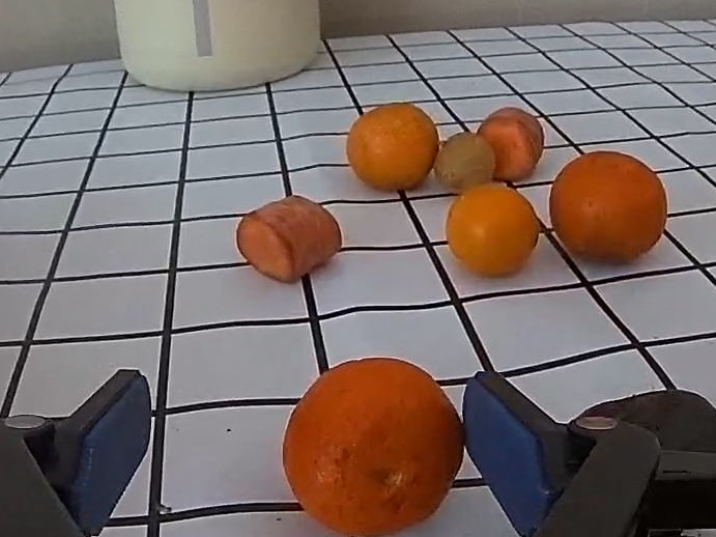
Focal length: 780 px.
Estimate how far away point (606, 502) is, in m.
0.077
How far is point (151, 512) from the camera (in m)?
0.171
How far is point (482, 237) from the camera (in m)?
0.248
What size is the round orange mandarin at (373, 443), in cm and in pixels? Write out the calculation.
Real size ≈ 3.9 cm
Edge pixels: (332, 531), (411, 364)
Apparent size = √((411 − 332)² + (531 − 364)²) = 185 px
